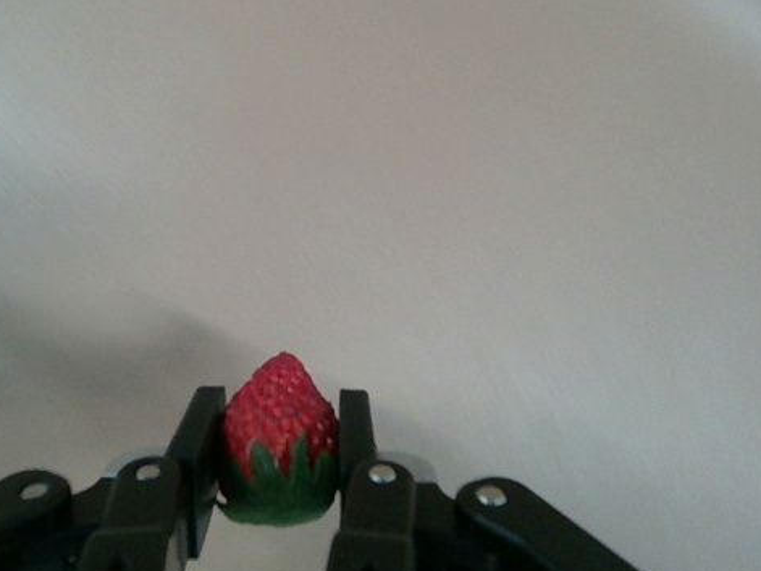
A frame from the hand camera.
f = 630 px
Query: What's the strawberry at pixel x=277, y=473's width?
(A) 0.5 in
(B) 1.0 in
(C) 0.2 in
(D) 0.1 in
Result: B
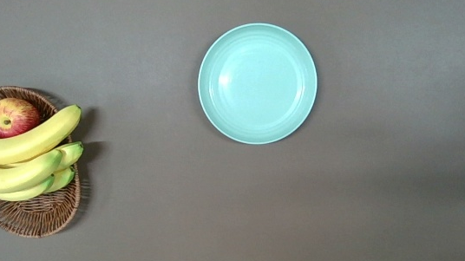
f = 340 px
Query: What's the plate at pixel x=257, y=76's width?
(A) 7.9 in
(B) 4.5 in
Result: A
